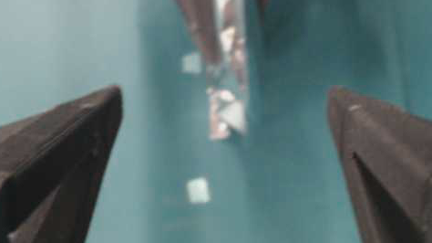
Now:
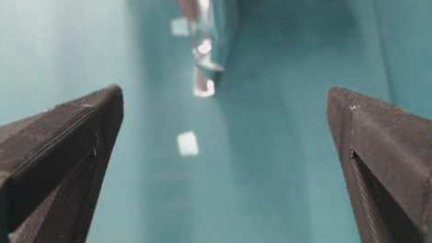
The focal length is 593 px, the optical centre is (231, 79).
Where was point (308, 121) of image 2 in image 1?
[329, 166]
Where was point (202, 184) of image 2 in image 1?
[217, 232]
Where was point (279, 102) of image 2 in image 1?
[299, 145]
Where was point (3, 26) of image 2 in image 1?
[5, 57]
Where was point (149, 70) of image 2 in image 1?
[161, 109]
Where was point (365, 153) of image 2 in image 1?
on the gripper
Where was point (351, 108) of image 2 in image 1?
on the gripper
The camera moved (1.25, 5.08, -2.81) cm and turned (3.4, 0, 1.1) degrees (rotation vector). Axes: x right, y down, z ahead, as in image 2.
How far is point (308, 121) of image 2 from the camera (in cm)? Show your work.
Match in image 1: (329, 166)
Lens distortion: small
Without the rotation = (329, 166) rotated by (-3.4, 0, -1.1) degrees = (332, 200)
Shift in y = 200 - 121 = 79 px
Pixels from centre = 200 - 79 = 121 px
Depth = (focal length * move down - pixels from centre * move ahead) / shift = (593 * 5.08 - 121 * (-2.81)) / 79 = (3012.44 - (-340.01)) / 79 = 3352.45 / 79 = 42.4 cm
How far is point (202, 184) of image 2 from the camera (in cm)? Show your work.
Match in image 1: (217, 232)
Lens distortion: small
Without the rotation = (217, 232) rotated by (-3.4, 0, -1.1) degrees = (220, 270)
Shift in y = 270 - 184 = 86 px
Pixels from centre = 270 - 79 = 191 px
Depth = (focal length * move down - pixels from centre * move ahead) / shift = (593 * 5.08 - 191 * (-2.81)) / 86 = (3012.44 - (-536.71)) / 86 = 3549.15 / 86 = 41.3 cm
